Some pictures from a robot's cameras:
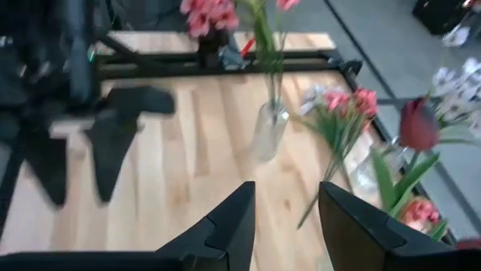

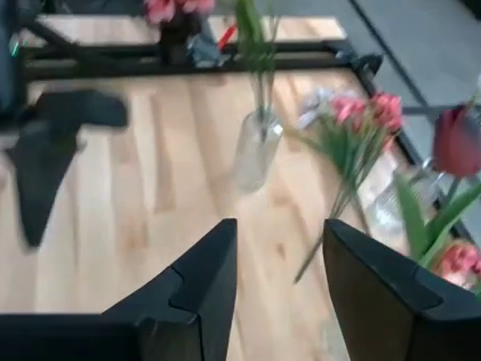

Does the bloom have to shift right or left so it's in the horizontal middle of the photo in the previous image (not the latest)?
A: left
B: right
A
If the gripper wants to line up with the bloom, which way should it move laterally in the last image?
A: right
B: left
A
